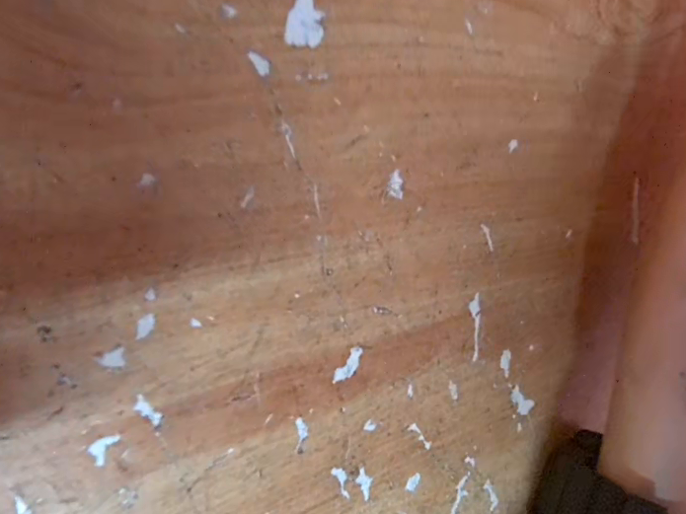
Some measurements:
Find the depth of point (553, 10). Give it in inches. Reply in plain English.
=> The scene depth at point (553, 10) is 8.1 inches.
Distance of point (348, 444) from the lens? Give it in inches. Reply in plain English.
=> By my estimate, point (348, 444) is 6.9 inches from the camera.
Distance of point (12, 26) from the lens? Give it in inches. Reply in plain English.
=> The picture puts point (12, 26) at a depth of 4.4 inches.
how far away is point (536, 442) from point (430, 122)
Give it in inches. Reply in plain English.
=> The segment joining point (430, 122) and point (536, 442) has a length of 5.0 inches.
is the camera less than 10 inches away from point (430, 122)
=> yes
